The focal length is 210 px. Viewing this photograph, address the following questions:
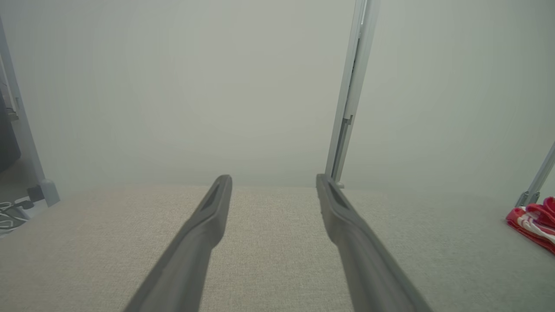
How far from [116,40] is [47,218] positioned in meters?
0.483

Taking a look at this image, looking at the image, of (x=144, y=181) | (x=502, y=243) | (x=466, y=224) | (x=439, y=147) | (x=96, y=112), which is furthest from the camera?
(x=439, y=147)

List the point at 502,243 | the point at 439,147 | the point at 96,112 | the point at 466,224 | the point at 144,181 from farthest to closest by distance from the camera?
the point at 439,147 > the point at 144,181 > the point at 96,112 > the point at 466,224 > the point at 502,243

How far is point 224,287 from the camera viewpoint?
0.779ft

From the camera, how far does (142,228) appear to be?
0.316 meters

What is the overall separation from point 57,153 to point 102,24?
41.5 centimetres

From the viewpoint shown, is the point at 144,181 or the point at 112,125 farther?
the point at 144,181

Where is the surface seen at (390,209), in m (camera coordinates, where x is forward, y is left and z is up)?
(0.426, -0.227, -0.087)

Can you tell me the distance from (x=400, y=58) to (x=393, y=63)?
0.088 feet

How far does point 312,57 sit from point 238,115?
0.291 meters

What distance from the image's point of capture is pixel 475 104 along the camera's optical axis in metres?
0.755

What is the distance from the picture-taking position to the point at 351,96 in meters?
0.719

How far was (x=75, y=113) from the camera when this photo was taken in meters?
0.599

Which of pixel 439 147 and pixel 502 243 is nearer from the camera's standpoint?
pixel 502 243

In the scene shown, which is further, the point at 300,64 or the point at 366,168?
the point at 366,168

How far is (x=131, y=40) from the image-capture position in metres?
0.558

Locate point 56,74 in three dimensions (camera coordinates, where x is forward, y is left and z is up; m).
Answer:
(0.552, 0.609, 0.255)

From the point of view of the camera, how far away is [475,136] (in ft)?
2.648

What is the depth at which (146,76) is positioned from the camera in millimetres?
597

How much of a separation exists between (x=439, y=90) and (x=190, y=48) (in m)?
0.824

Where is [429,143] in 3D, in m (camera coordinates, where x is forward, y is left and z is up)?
(0.803, -0.580, 0.087)

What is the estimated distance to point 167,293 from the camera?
52 millimetres

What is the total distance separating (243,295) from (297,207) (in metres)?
0.199
